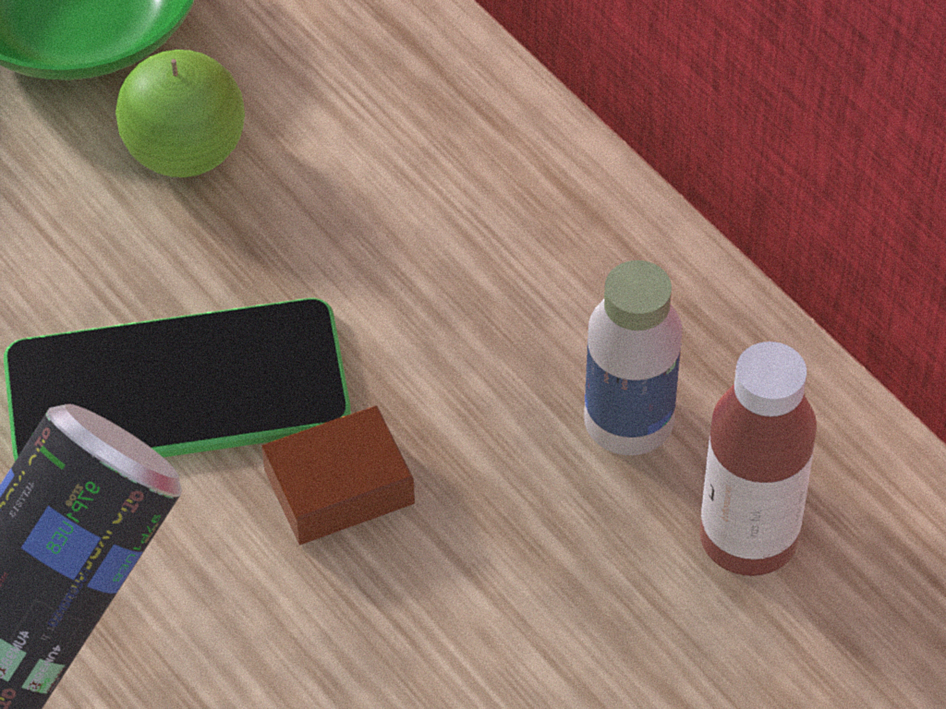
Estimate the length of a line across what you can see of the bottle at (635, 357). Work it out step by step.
Physical size ≈ 4.3 cm
Endpoints: (586, 354), (679, 361)
Apparent size = √((679 − 586)² + (361 − 354)²) = 93 px
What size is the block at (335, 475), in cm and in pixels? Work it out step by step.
Physical size ≈ 6.0 cm
Endpoints: (277, 496), (400, 452)
Apparent size = √((400 − 277)² + (496 − 452)²) = 131 px
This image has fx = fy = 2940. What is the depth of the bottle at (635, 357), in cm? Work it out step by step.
Depth = focal length × physical size / apparent size = 2940 × 4.3 / 93 = 135.9 cm
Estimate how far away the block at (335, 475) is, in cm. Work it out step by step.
Depth = focal length × physical size / apparent size = 2940 × 6.0 / 131 = 134.7 cm
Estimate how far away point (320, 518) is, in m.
1.35
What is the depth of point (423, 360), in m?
1.42
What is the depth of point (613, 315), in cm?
131.7
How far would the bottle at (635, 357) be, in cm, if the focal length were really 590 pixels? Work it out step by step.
Depth = focal length × physical size / apparent size = 590 × 4.3 / 93 = 27.3 cm
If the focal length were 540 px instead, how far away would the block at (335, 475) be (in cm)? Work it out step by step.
Depth = focal length × physical size / apparent size = 540 × 6.0 / 131 = 24.7 cm
